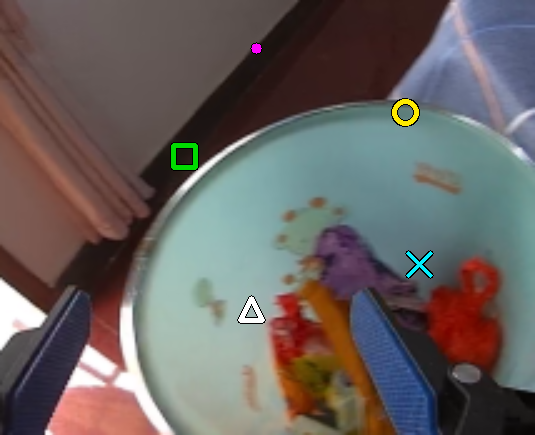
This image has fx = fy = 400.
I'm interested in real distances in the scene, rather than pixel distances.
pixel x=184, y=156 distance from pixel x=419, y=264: 113.2 centimeters
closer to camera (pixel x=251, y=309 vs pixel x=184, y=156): pixel x=251, y=309
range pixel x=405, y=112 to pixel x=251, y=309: 17.8 centimeters
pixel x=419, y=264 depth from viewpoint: 32.0 centimeters
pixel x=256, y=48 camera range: 156.4 centimeters
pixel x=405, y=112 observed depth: 22.7 centimeters
